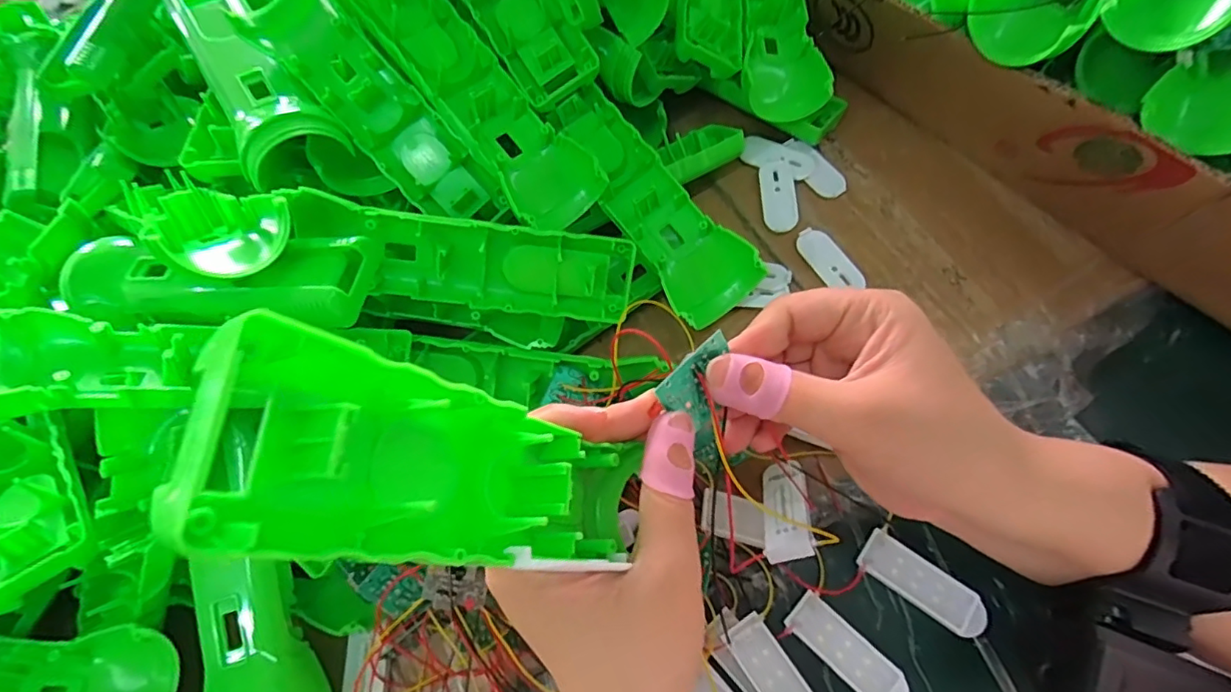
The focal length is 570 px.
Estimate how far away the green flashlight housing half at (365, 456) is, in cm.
14.6
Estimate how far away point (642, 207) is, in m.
0.301
